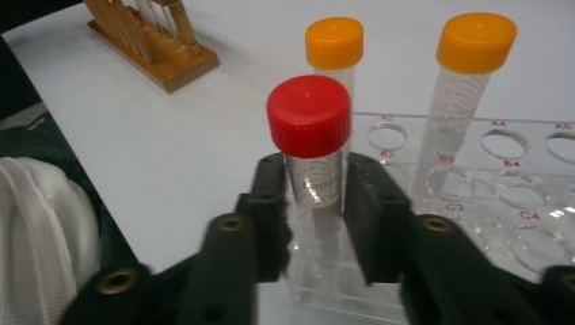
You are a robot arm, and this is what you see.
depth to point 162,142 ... 26.0 cm
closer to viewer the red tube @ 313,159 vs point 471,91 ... the red tube @ 313,159
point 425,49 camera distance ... 30.1 cm
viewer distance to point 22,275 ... 20.6 cm
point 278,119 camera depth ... 6.3 cm
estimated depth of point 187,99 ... 29.6 cm
